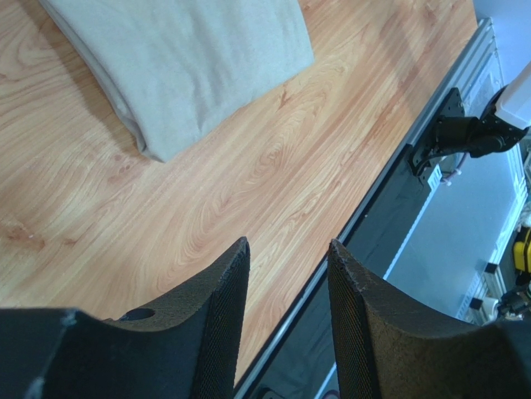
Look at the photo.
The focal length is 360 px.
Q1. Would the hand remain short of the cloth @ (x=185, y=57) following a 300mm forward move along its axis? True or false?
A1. false

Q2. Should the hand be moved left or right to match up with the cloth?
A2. left

